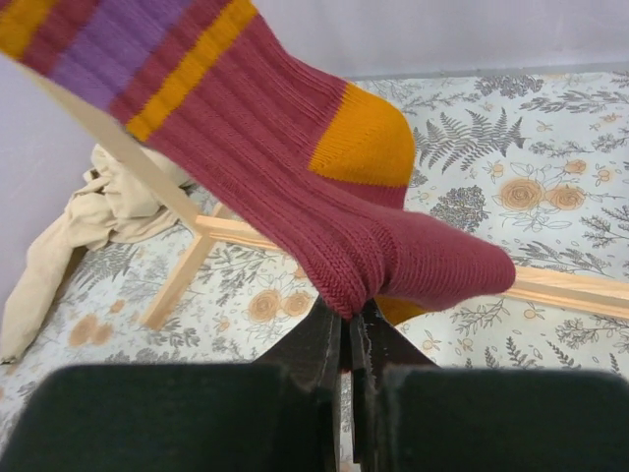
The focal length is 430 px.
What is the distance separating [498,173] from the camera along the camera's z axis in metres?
0.428

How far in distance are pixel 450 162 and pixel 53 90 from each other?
0.393 metres

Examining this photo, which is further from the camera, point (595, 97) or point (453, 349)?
point (595, 97)

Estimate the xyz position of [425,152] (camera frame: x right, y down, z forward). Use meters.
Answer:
(0.130, -0.098, 0.492)

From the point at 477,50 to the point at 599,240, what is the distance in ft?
1.026

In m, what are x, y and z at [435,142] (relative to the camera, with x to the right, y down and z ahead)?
(0.144, -0.111, 0.494)

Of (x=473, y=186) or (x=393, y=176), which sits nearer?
(x=393, y=176)

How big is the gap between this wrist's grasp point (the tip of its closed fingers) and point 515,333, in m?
0.246

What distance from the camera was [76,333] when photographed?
58.5 centimetres

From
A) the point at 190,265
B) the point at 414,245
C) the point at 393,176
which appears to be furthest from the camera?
the point at 190,265

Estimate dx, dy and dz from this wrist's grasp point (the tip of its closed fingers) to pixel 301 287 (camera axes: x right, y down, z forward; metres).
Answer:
(-0.025, 0.036, 0.311)

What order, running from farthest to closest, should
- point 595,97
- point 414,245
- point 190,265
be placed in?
point 190,265
point 595,97
point 414,245

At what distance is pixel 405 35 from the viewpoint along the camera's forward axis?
0.570m

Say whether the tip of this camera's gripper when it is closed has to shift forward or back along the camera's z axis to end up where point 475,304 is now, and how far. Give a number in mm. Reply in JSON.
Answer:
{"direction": "forward", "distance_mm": 213}

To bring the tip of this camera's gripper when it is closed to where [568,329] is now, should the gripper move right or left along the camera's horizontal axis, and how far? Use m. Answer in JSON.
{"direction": "right", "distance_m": 0.188}

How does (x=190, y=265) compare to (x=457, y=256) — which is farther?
(x=190, y=265)

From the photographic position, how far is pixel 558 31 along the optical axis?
18.39 inches

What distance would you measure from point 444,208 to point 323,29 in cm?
35.3

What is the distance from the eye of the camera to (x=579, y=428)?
0.095 feet

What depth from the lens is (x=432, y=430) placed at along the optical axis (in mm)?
30

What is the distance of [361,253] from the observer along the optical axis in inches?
4.45

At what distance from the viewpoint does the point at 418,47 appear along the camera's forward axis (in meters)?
0.575

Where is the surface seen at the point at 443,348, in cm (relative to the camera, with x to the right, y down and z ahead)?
(11.0, 9.6, 35.2)

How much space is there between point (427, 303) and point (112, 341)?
511 millimetres

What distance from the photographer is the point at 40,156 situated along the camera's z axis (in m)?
0.670

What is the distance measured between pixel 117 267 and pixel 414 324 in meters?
0.450

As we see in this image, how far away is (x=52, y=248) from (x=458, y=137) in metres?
0.593
